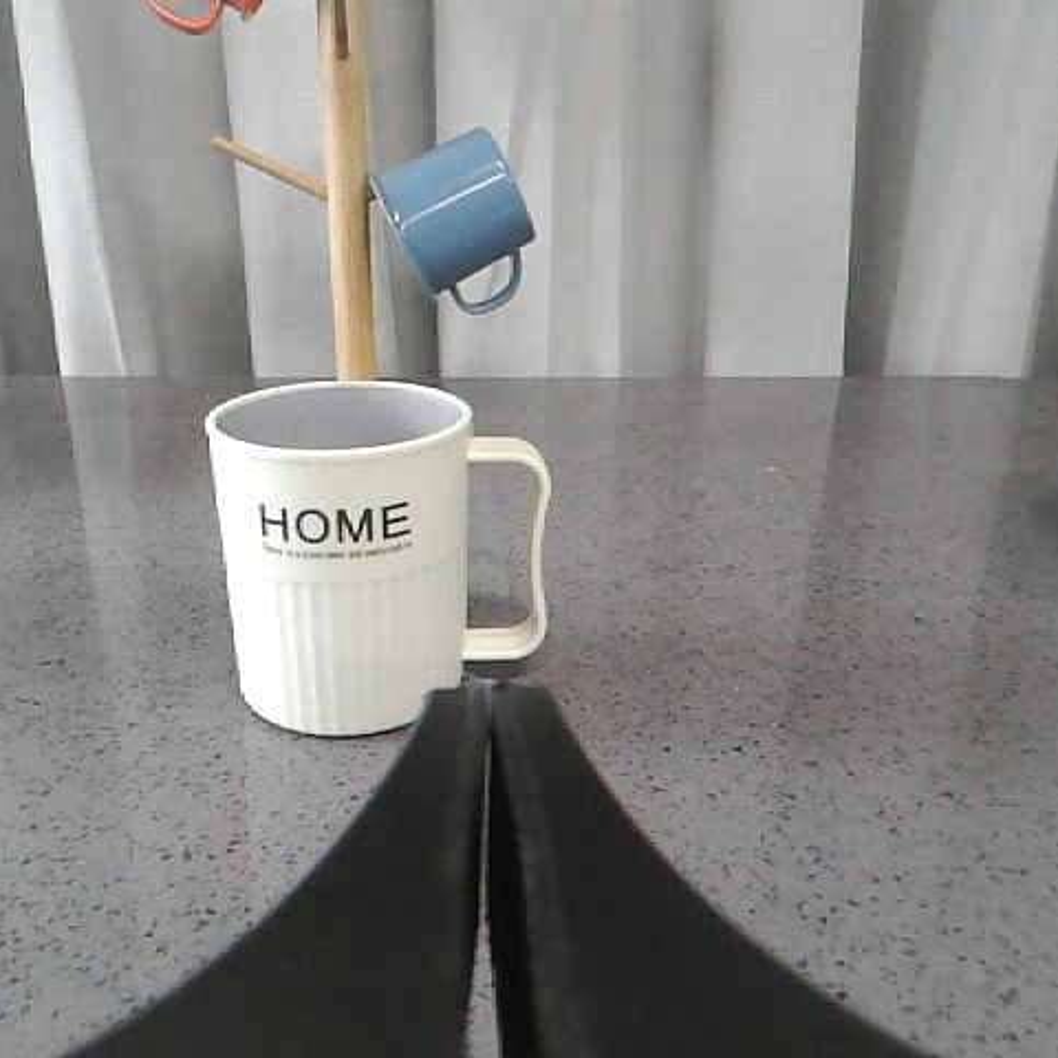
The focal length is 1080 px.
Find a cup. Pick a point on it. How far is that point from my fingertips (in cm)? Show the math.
Where the fingertips would meet: at (511, 801), depth ≈ 11.7 cm
Cup: at (455, 208), depth ≈ 55.7 cm
Forward = object depth − fingertip depth = 55.7 − 11.7 = 44.0 cm
Right of the fingertips ≈ -1.8 cm
Down from the fingertips ≈ -18.3 cm
Total distance = √(forward² + right² + down²) = √(44.0² + (-1.8)² + (-18.3)²) = 47.7 cm
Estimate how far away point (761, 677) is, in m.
0.379
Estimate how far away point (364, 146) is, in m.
0.570
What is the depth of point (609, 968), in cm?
6.3
